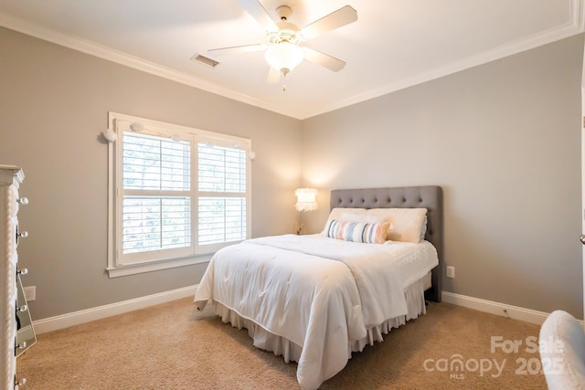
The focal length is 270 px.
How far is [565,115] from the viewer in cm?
231

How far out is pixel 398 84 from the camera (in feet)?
10.9

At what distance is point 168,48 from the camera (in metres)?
2.62

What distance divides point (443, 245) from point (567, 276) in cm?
96

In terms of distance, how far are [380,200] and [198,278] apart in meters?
2.48

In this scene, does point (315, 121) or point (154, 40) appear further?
point (315, 121)

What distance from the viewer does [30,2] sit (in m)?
2.01

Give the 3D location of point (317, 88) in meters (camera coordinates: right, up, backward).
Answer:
(0.33, 1.41, -3.51)

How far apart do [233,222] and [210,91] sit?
1717 mm

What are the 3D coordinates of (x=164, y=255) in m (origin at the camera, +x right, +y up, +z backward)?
(-1.41, -0.67, -2.96)

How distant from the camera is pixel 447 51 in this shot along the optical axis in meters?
2.66

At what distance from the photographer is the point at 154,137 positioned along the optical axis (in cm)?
291

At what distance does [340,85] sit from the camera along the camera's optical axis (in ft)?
11.3

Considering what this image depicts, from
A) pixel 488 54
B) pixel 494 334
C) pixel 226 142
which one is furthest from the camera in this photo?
pixel 226 142

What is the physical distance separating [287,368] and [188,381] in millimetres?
628

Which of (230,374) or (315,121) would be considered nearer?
(230,374)

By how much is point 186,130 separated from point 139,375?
7.94 feet

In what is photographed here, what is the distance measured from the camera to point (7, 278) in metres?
1.01

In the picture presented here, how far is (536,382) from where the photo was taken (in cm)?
165

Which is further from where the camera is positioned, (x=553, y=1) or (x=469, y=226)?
(x=469, y=226)

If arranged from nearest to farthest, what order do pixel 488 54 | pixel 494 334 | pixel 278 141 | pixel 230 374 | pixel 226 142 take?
1. pixel 230 374
2. pixel 494 334
3. pixel 488 54
4. pixel 226 142
5. pixel 278 141

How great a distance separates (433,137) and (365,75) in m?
1.07

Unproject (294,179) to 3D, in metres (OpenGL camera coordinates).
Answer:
(0.04, 0.26, -4.45)
